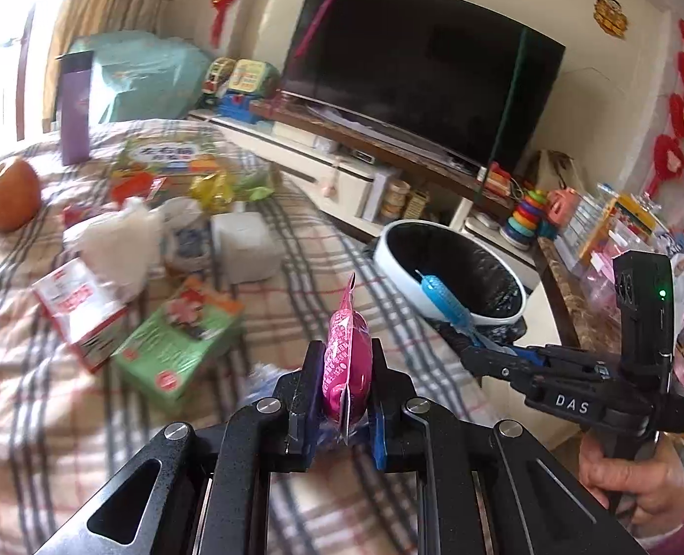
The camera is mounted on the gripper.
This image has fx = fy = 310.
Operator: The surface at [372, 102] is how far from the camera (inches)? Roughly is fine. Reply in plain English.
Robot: It's roughly 48 in from the lens.
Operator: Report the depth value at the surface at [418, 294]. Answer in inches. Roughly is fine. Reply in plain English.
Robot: About 11 in.
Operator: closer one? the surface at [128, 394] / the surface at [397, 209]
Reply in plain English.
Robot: The surface at [128, 394], it seems.
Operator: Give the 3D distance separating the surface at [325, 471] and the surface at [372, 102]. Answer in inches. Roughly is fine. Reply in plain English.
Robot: Close to 56 in.
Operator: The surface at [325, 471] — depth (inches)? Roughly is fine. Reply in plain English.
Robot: 6 in, roughly.
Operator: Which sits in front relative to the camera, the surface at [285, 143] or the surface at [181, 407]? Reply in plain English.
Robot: The closer one is the surface at [181, 407].
